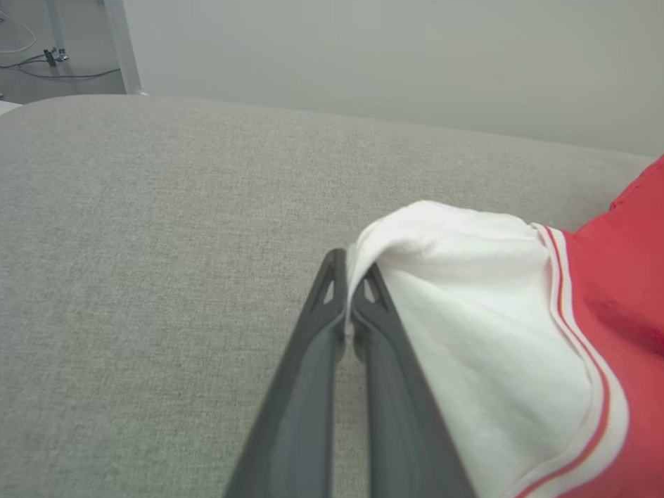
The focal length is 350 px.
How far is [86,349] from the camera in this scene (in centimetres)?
16.7

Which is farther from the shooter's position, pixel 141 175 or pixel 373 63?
pixel 373 63

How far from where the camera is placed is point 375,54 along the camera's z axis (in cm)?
54.7

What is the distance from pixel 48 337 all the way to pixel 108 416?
56 millimetres

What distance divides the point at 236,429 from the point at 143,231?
0.452 ft

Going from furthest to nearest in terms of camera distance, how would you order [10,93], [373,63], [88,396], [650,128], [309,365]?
1. [10,93]
2. [650,128]
3. [373,63]
4. [88,396]
5. [309,365]

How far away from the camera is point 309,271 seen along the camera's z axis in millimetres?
214

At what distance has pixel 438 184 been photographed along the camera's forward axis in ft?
0.970

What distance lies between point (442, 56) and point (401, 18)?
91mm

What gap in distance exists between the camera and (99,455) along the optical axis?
14.1cm

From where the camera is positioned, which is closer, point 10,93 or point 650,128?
point 650,128

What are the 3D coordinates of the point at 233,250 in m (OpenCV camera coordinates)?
(-0.063, 0.001, 0.218)

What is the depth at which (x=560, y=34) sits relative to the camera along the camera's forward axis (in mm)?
517

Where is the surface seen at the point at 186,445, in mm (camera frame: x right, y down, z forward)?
(-63, 85, 148)

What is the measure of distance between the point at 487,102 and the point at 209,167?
1.755ft

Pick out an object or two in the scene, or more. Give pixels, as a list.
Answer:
- white sleeve (448, 276)

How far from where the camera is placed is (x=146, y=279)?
19.7 cm

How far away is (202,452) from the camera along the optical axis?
0.483ft
